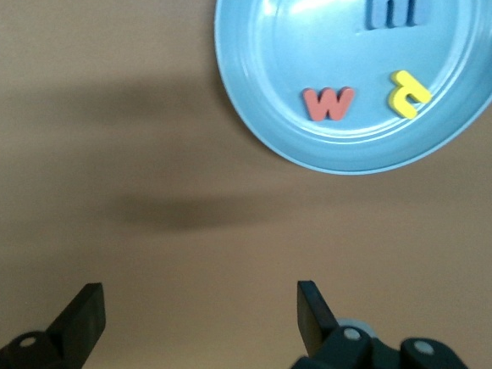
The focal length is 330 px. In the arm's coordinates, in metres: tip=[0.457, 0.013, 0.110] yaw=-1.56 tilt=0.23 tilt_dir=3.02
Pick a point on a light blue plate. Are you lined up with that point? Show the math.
Light blue plate: pixel (295, 31)
Spot straight below the gripper: (212, 192)
Gap right in the picture ≈ 0.059 m
Gap up in the picture ≈ 0.121 m
Picture right, in the arm's axes = (cos(yaw), sin(yaw)) = (cos(-1.56), sin(-1.56)) = (0.011, -1.000)
Picture up, in the arm's axes = (-sin(yaw), cos(yaw)) = (1.000, 0.011)
Move = gap right × picture right + gap up × picture up = 0.059 × (0.011, -1.000) + 0.121 × (1.000, 0.011) = (0.122, -0.058) m
Target = tip + move = (0.457, 0.013) + (0.122, -0.058) = (0.579, -0.045) m
Distance to move = √(0.122² + (-0.058)²) = 0.135 m
Lined up (within 0.02 m)? 0.135 ≥ 0.02, so no
